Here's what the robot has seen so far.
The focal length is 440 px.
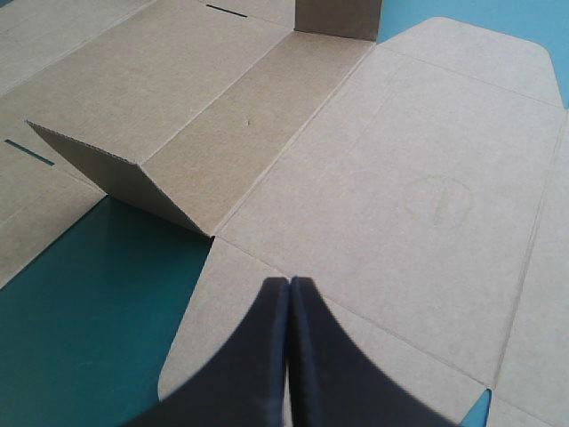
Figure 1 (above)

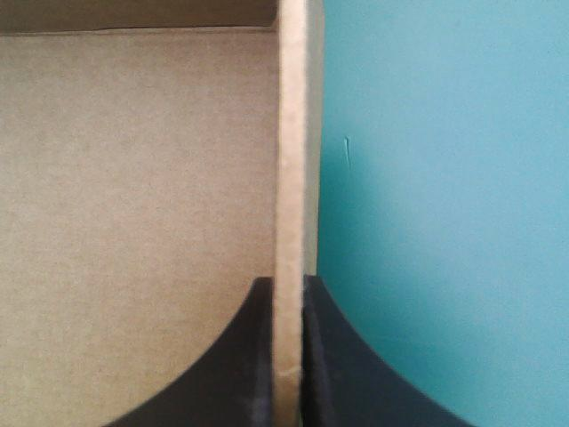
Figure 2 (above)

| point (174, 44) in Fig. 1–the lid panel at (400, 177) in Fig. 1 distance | 294mm |
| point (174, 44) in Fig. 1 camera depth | 483mm |
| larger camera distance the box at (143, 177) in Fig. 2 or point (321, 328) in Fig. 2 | the box at (143, 177) in Fig. 2 |
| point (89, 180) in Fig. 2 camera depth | 196mm |
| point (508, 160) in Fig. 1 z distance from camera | 352mm |
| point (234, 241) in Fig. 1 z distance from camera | 305mm |
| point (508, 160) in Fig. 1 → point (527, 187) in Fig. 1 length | 29mm |
